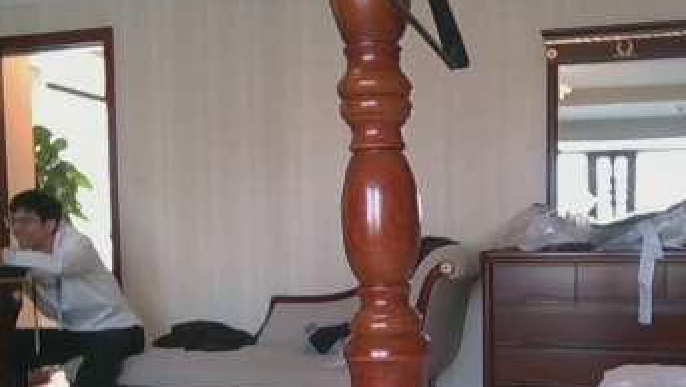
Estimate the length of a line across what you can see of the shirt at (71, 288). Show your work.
Real size: about 32.6 cm
Opposite edges: (40, 309), (104, 268)
Size in the image = sqrt((104 - 40)^2 + (309 - 268)^2) = 76 px
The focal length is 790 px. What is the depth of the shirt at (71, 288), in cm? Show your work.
Depth = focal length * real size / size in the image = 790 * 32.6 / 76 = 338.9 cm
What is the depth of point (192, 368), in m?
3.506
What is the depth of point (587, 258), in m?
3.260
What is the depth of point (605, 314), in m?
3.260
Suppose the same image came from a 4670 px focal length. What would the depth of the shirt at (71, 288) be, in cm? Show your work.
Depth = focal length * real size / size in the image = 4670 * 32.6 / 76 = 2003.2 cm
